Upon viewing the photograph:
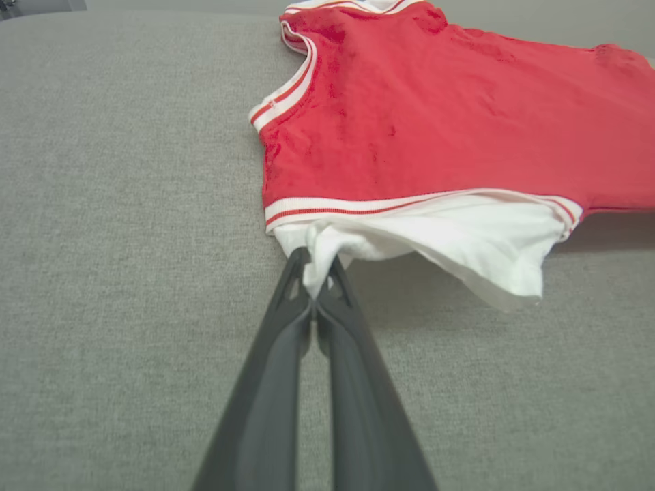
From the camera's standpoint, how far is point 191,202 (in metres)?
0.196

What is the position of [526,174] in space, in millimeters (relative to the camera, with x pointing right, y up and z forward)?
(140, 51, 242)

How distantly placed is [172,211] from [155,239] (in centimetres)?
2.0

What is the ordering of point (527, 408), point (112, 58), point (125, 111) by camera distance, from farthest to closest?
point (112, 58)
point (125, 111)
point (527, 408)

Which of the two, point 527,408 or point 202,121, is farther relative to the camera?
point 202,121

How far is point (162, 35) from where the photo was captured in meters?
0.299

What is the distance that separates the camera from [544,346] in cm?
19.1

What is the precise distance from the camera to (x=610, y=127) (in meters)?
0.298

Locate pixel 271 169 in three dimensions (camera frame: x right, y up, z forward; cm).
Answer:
(-3.6, 5.0, 21.2)

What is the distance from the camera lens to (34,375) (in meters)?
0.140

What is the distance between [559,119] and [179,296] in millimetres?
331

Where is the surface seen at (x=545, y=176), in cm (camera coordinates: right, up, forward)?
(15.5, 5.0, 24.5)

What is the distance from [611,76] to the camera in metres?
0.363

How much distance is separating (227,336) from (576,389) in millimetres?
185

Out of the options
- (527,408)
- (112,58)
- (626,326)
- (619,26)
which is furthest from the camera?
(619,26)

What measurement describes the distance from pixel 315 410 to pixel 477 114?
25.3 centimetres

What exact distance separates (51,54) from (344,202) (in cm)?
30.5

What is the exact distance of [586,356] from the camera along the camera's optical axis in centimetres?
19.2

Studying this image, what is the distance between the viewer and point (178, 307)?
6.52 inches

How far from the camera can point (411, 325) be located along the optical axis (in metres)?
0.182

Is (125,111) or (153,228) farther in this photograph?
(125,111)

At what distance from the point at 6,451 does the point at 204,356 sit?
90 millimetres

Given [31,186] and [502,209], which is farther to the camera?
[31,186]
